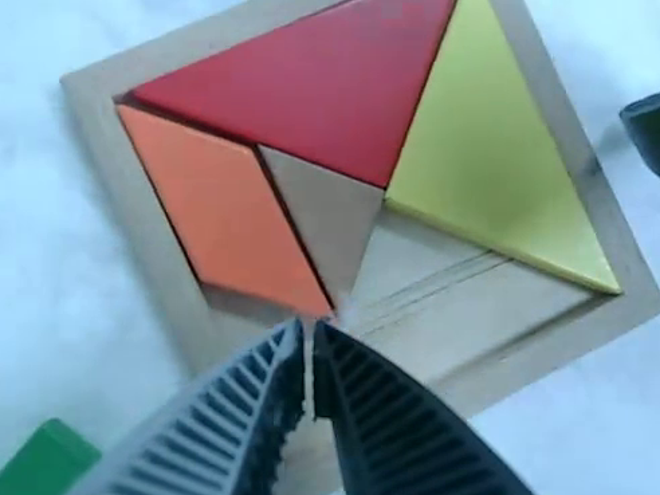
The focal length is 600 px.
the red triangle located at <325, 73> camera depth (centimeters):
16
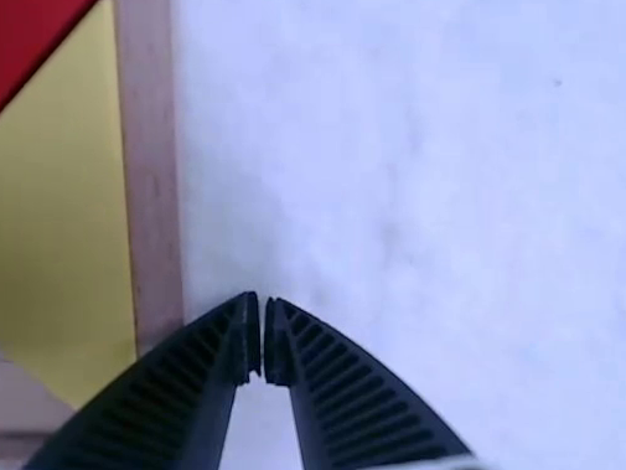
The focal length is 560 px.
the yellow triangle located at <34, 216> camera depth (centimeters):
10
